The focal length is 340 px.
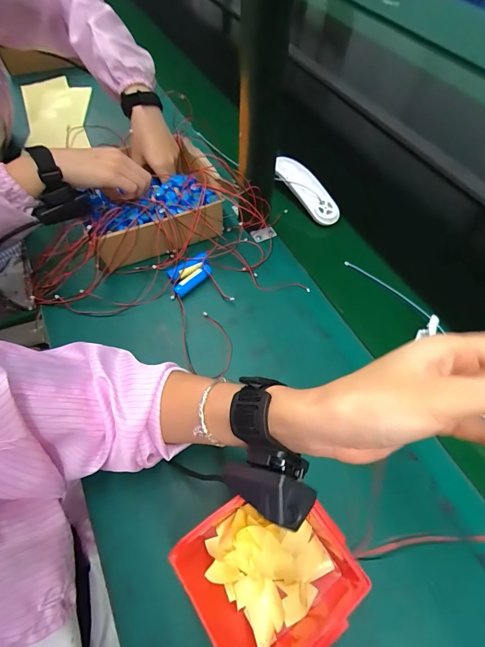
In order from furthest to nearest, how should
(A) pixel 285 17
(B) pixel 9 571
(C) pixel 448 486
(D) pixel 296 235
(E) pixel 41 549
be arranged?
(D) pixel 296 235 → (A) pixel 285 17 → (C) pixel 448 486 → (E) pixel 41 549 → (B) pixel 9 571

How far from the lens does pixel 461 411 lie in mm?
164

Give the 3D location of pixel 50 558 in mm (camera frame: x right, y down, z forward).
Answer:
(-142, 174, 249)

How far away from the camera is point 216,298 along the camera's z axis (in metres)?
0.509

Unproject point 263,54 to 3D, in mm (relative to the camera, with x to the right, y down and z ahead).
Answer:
(33, -427, 533)

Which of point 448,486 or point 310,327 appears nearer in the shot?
point 448,486

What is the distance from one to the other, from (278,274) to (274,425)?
0.345 m

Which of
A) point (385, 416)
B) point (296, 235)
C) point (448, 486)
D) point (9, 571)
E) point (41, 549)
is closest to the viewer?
point (385, 416)

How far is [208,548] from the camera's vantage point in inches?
13.40

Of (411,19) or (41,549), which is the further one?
(411,19)

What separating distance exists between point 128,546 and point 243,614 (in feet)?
0.423

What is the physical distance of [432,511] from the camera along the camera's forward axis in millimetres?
374

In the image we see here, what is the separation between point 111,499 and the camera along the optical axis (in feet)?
1.210

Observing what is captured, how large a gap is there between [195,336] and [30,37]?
1.905 feet

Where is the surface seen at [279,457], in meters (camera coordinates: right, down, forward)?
(0.025, 0.092, 0.232)

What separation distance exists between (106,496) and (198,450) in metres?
0.116

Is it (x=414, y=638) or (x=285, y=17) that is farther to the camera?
(x=285, y=17)

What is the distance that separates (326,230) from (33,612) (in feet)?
1.978

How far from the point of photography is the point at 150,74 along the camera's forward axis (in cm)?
54.0

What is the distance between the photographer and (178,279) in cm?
51.7

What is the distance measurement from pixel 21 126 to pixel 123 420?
761mm

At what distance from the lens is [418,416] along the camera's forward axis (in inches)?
6.66

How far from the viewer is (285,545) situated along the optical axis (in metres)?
0.326
